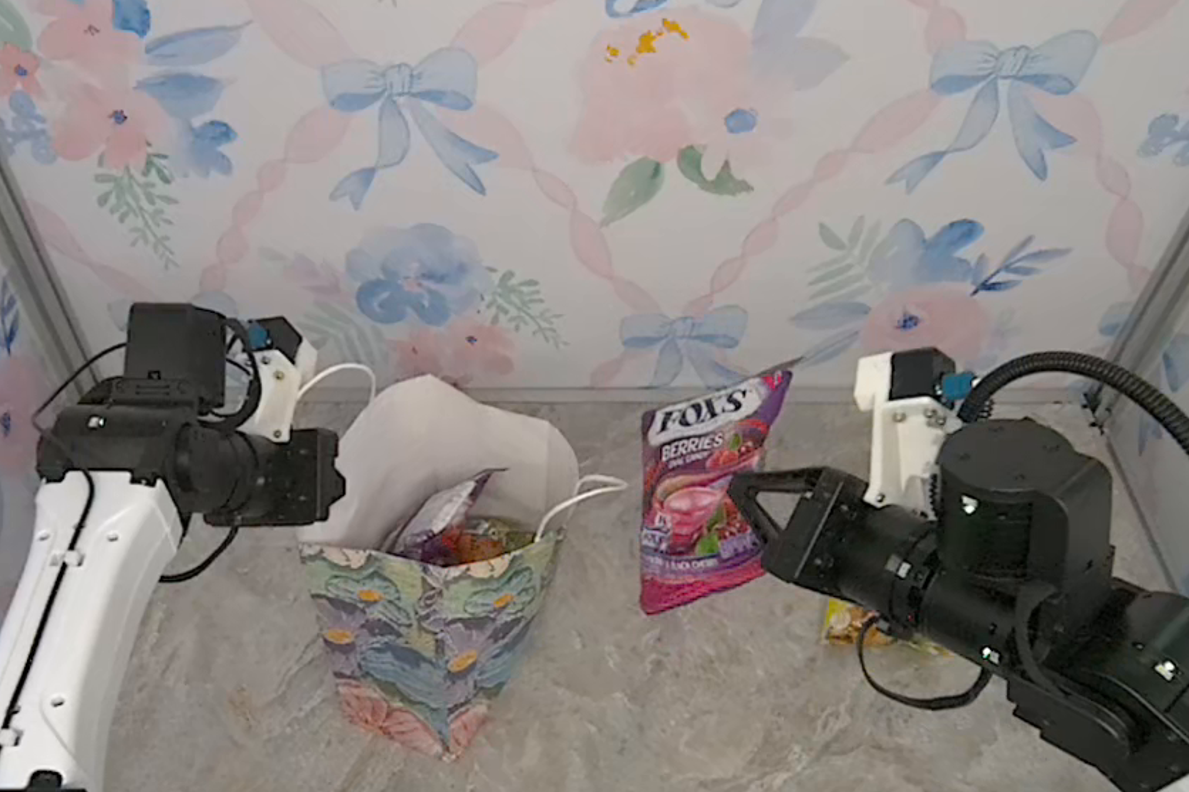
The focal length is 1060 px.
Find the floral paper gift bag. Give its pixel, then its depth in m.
(428, 646), 0.825 m
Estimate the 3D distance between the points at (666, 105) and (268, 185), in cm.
40.0
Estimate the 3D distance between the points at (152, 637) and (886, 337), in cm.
85.8
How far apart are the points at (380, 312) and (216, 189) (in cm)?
21.4
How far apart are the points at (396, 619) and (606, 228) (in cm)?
50.4
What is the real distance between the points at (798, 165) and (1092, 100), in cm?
27.1
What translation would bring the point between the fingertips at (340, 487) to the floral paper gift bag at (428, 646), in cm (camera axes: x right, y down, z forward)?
7.1, 12.4, -1.2
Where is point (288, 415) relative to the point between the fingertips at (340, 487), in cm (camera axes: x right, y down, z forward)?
-1.9, -4.8, -9.4
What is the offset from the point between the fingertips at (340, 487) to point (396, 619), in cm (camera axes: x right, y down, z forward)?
4.7, 10.2, -2.2
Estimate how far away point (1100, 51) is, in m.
0.954
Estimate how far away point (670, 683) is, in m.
1.002
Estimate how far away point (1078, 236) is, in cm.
110.9
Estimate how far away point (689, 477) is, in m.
0.703
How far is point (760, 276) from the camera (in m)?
1.150
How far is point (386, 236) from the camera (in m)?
1.102
